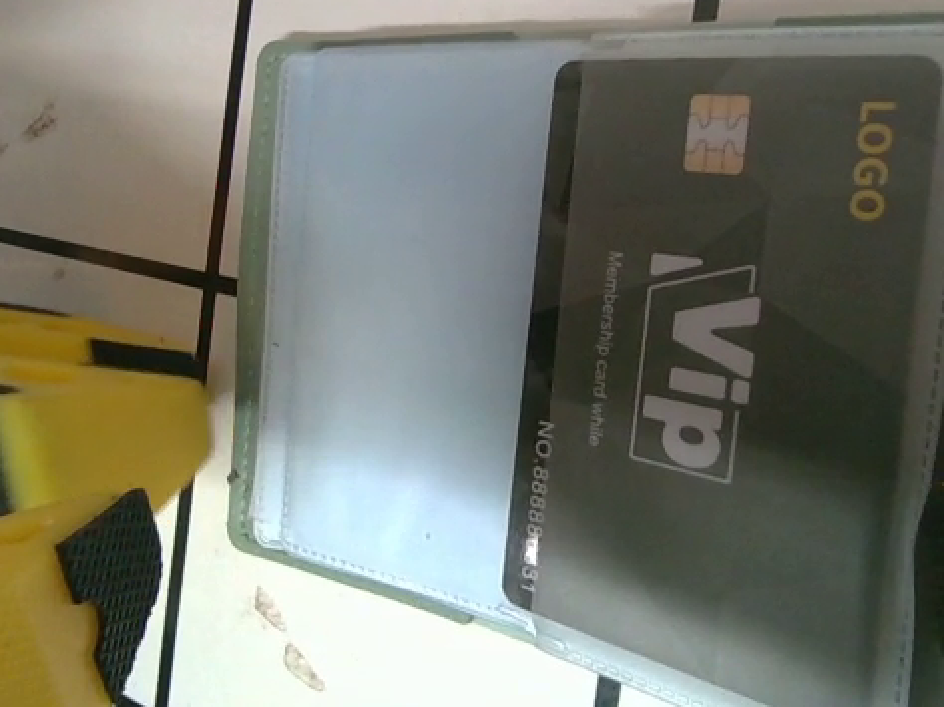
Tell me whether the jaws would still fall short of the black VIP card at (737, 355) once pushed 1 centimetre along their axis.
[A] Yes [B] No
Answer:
A
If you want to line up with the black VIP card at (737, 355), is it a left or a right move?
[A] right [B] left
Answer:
A
